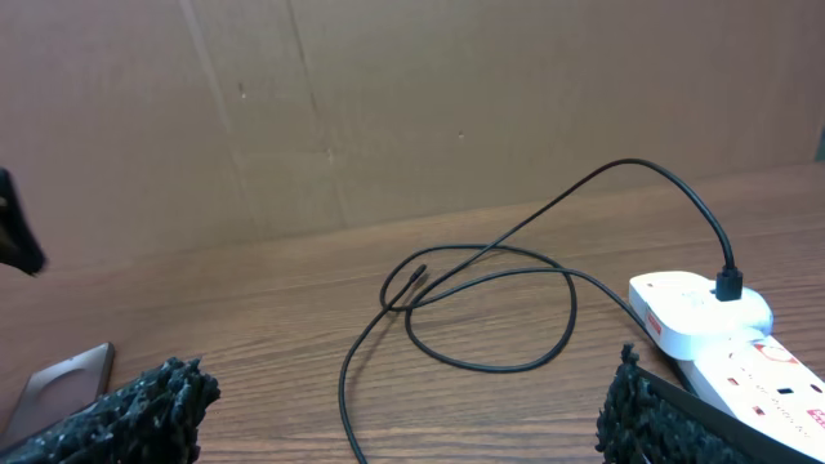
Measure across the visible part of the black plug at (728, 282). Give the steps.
Real size ≈ 2.3 cm
Edges: (728, 268), (728, 300)
Size in pixels = 300 − 268 = 32 px
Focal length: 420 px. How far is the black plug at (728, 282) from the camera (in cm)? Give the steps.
Distance from the camera = focal length × real size ÷ size in pixels = 420 × 2.3 ÷ 32 = 30.2 cm
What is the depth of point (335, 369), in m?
0.372
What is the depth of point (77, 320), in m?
0.556
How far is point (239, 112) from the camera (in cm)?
60.2
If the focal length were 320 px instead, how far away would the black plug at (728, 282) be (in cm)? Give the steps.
Distance from the camera = focal length × real size ÷ size in pixels = 320 × 2.3 ÷ 32 = 23.0 cm
